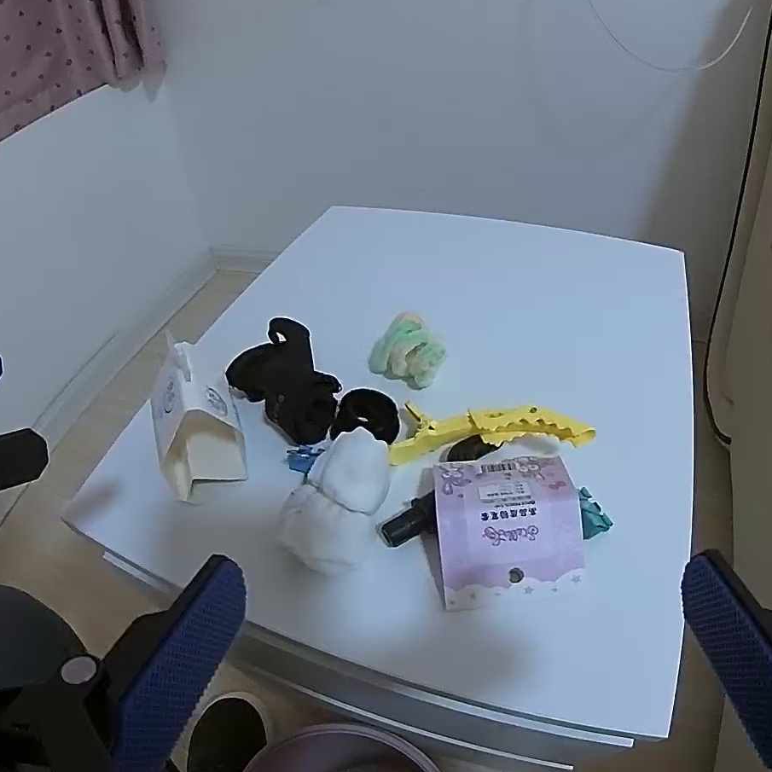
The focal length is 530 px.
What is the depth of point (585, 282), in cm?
39.0
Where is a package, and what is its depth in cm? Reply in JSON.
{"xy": [509, 519], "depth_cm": 22.5}
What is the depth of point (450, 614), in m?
0.220
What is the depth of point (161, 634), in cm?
7.2
